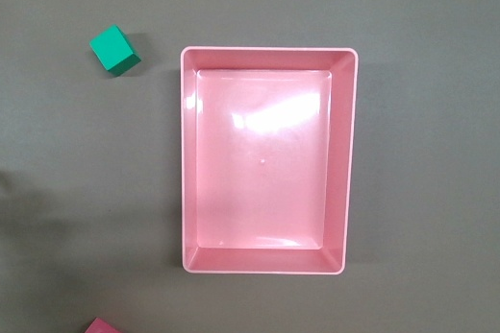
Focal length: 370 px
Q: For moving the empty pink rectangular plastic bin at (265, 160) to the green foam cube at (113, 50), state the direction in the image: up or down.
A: up
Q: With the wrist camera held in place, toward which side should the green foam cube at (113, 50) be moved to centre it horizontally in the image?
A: right
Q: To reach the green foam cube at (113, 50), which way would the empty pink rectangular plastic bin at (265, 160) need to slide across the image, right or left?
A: left
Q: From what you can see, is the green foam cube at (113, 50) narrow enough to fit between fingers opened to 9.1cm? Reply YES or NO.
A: YES
